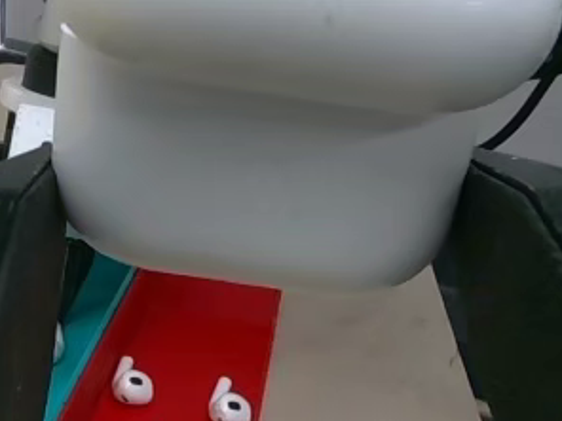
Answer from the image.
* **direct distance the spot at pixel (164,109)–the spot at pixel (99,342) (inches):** 10
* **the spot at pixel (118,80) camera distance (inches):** 3
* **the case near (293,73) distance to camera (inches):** 3
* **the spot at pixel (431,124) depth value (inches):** 3
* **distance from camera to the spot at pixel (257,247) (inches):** 4
